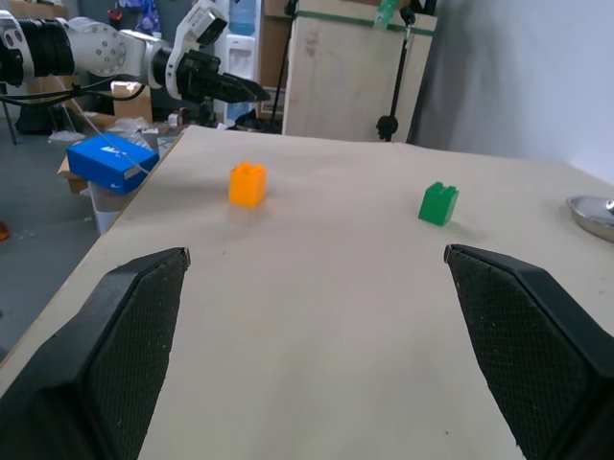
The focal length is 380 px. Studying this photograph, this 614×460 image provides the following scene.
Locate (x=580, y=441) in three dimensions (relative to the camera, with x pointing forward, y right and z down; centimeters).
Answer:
(6.0, 4.4, 3.4)

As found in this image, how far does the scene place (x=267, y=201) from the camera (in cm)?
44.9

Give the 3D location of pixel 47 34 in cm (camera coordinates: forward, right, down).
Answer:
(38.0, -25.1, -19.2)

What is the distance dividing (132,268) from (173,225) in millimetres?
310

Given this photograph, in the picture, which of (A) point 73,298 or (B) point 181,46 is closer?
(A) point 73,298

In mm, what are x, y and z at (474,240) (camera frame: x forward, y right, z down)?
(424, 195, 15)

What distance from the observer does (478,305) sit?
0.289 feet

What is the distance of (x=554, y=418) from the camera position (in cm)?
6.3

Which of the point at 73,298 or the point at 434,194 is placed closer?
the point at 73,298

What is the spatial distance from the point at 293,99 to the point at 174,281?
1.28 metres

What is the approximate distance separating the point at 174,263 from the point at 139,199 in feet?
1.14

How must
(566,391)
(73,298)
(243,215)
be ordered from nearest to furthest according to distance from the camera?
1. (566,391)
2. (73,298)
3. (243,215)

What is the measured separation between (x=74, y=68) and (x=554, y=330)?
48.4 centimetres

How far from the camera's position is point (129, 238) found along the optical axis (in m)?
0.35

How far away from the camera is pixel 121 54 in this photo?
429 mm

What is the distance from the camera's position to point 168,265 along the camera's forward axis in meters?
0.09

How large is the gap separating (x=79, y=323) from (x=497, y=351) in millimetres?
80

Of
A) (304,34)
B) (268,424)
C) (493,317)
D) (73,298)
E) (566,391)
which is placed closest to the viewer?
(566,391)

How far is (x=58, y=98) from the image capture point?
1.437 feet

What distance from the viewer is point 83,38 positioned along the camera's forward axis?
40.0 centimetres

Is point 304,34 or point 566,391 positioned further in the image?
point 304,34

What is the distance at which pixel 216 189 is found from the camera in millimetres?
457

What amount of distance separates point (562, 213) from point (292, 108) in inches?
37.71
